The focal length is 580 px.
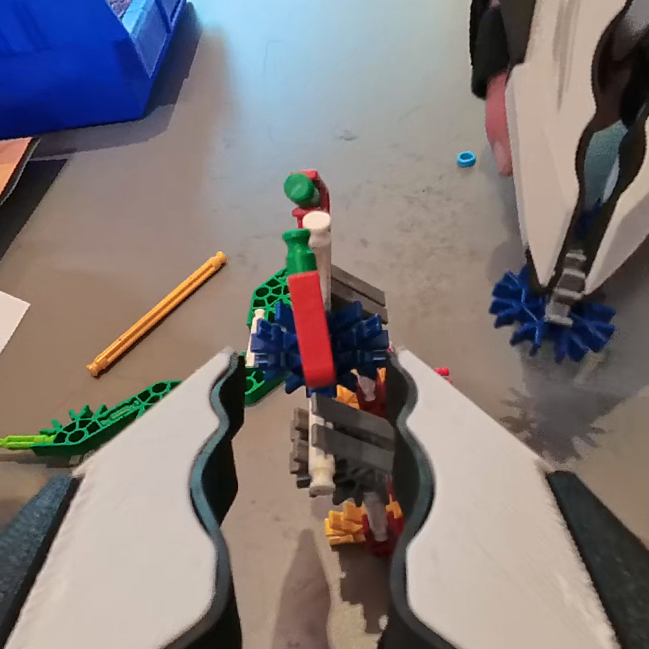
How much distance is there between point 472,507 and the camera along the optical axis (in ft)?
0.273

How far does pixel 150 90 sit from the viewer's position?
397 millimetres

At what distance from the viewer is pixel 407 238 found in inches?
11.39

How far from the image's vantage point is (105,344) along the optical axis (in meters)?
0.273

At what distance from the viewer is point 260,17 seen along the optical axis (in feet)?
1.589

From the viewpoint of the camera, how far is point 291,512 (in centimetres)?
19.9
